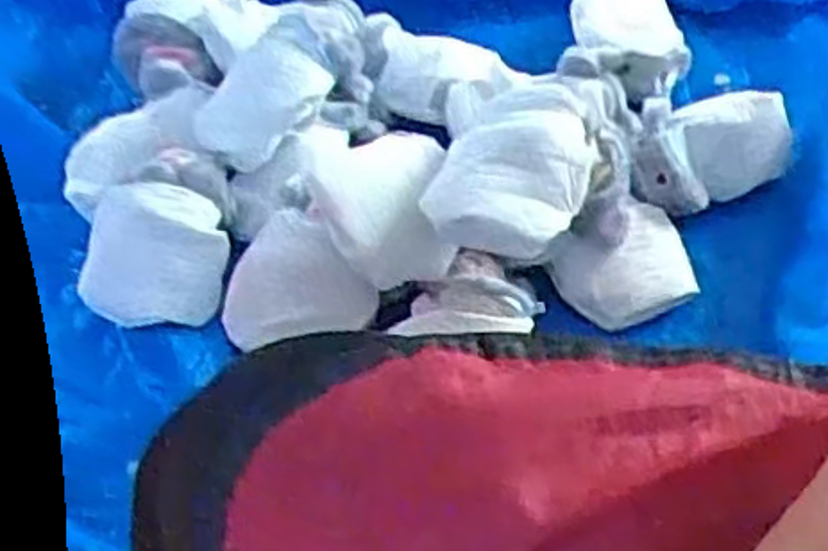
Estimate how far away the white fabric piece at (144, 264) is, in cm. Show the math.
Endpoints: (84, 259), (229, 258)
Physical size ≈ 12.4 cm
Size in the image = √((229 − 84)² + (259 − 258)²) = 145 px
Focal length ≈ 1120 px
Depth = focal length × physical size ÷ size in the image = 1120 × 12.4 ÷ 145 = 95.8 cm
